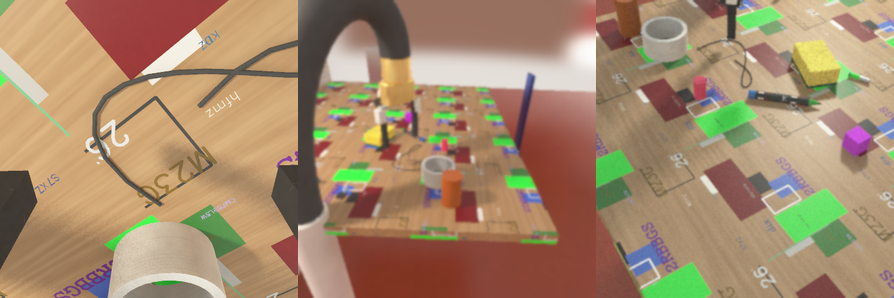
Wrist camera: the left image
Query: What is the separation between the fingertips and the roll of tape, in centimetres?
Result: about 10.0 centimetres
